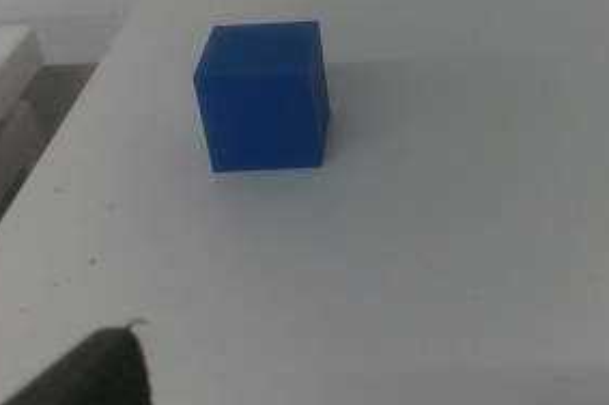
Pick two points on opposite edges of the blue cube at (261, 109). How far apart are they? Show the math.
Physical span ≈ 6.8 cm
Endpoints: (257, 24), (265, 168)
Span in the image = √((265 − 257)² + (168 − 24)²) = 144 px
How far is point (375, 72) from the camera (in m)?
0.511
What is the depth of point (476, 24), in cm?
55.3
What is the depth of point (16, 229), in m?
0.414
